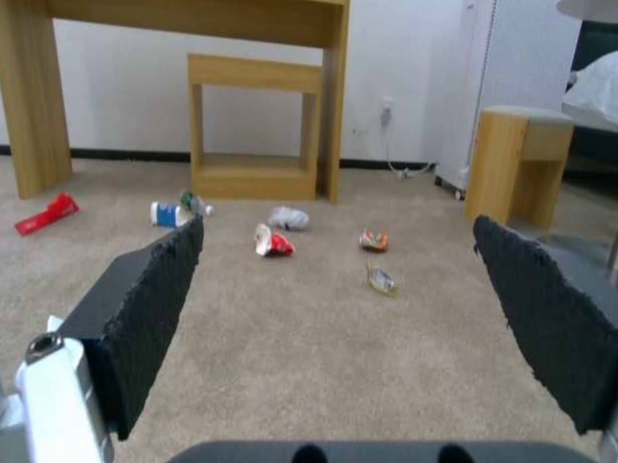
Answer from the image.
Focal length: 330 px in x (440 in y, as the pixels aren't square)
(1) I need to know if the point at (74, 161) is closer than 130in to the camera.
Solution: yes
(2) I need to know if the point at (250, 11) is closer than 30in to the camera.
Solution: no
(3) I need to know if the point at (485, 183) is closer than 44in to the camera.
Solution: no
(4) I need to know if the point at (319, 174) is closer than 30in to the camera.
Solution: no
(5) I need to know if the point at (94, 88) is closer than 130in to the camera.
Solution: yes
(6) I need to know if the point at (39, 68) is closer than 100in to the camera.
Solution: yes
